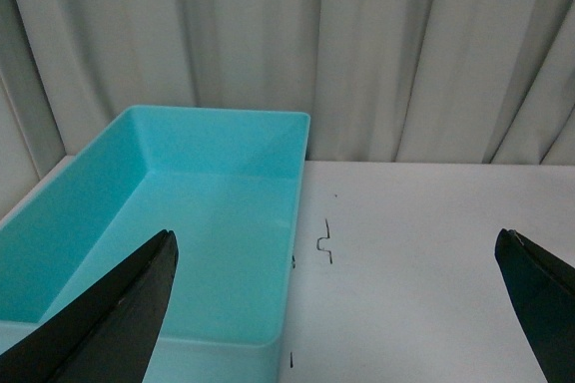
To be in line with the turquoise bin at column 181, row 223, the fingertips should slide 14.4 centimetres to the left.
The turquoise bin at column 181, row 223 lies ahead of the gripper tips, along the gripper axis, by 28.8 centimetres.
